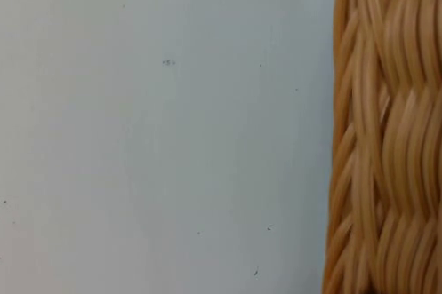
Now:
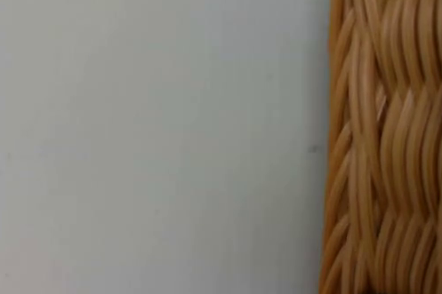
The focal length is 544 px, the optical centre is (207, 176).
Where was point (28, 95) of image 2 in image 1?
out of view
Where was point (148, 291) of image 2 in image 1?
[32, 163]
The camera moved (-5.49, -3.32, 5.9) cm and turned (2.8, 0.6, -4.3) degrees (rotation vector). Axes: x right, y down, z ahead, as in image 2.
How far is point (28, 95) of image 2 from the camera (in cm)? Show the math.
In image 1: out of view, so can't triangulate
Depth ≈ 14.3 cm
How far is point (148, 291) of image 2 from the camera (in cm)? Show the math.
In image 1: (32, 163)
Lens distortion: small
With the camera's turn undone = (32, 163) rotated by (-2.8, -0.6, 4.3) degrees = (26, 176)
Parallax in x = 26 − 148 = -122 px
Pixels from centre = 26 − 207 = -181 px
Depth = (focal length × move right − pixels from centre × move ahead) / parallax = (544 × (-5.49) − (-181) × 5.9) / (-122) = (-2986.56 − (-1067.9)) / (-122) = -1918.66 / (-122) = 15.7 cm
